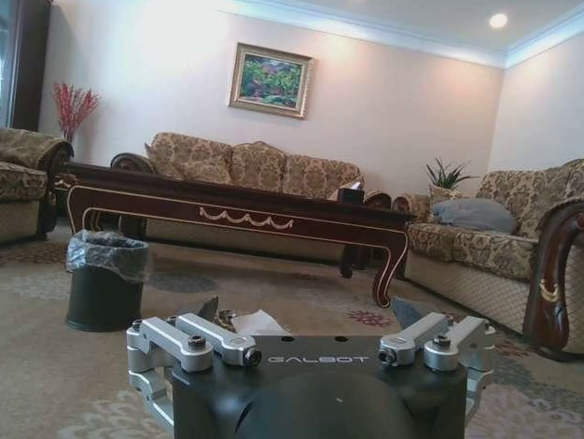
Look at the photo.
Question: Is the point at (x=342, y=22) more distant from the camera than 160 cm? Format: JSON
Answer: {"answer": true}

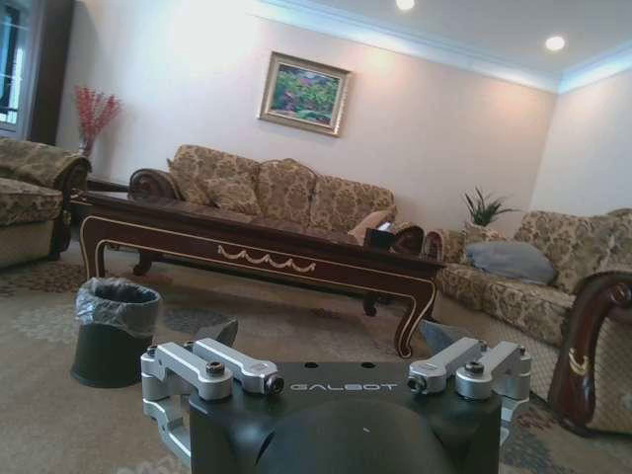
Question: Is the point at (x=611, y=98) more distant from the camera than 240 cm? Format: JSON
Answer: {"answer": true}

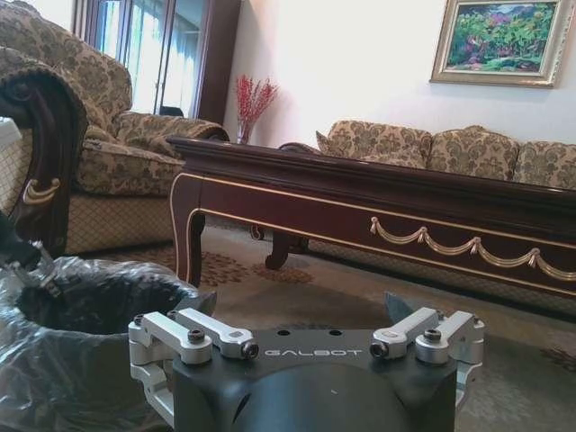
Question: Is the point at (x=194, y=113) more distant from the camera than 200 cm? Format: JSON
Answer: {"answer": true}

